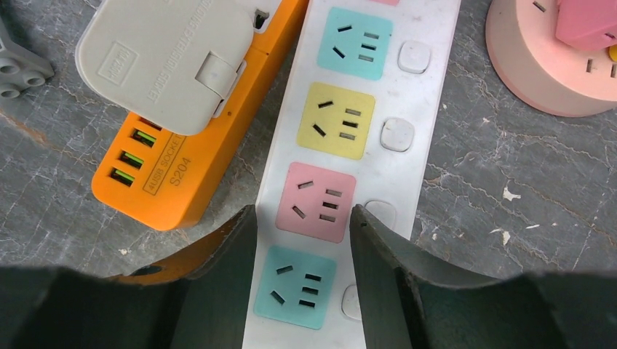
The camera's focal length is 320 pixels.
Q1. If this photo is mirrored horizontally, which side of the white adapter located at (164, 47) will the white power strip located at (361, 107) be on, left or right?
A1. Left.

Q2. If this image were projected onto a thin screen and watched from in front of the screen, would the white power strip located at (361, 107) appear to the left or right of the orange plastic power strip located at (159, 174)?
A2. Right.

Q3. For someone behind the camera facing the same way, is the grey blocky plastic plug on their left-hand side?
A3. Yes.

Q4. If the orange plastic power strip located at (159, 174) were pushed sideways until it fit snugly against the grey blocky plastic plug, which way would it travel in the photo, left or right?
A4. Left.

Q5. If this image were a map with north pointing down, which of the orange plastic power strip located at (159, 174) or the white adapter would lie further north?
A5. The orange plastic power strip.

